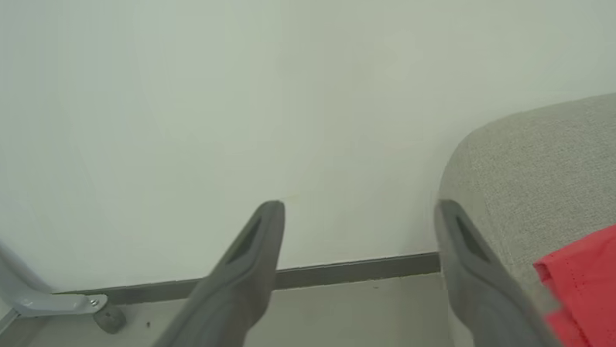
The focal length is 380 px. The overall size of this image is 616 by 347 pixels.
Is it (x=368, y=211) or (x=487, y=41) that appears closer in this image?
(x=487, y=41)

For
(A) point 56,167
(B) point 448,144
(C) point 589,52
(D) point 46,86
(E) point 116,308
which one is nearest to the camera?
(C) point 589,52

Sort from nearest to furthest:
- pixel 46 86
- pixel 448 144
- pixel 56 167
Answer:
1. pixel 448 144
2. pixel 46 86
3. pixel 56 167

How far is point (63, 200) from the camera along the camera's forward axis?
0.736 meters

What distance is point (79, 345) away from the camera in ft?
2.645

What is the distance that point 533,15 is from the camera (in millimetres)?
417

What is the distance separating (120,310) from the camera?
0.809 metres

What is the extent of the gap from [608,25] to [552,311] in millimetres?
389

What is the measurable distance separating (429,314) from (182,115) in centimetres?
49.6

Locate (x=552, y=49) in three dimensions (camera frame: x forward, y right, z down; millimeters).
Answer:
(430, 300, -155)

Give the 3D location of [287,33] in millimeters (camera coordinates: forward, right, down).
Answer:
(498, -22, -175)

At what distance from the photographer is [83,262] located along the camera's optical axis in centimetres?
82.4

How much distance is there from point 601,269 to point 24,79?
0.740 m

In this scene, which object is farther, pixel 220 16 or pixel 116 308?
pixel 116 308

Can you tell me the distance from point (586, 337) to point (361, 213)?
46.2 centimetres

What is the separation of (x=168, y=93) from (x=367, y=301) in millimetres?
463

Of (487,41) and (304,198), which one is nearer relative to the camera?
(487,41)

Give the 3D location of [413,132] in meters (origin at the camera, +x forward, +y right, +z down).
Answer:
(0.530, 0.152, -0.059)

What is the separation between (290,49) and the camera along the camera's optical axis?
50.8cm

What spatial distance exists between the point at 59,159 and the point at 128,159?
0.407ft

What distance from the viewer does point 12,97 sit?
25.13 inches

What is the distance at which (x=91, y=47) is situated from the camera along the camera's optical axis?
1.864ft

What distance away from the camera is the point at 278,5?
1.588 ft
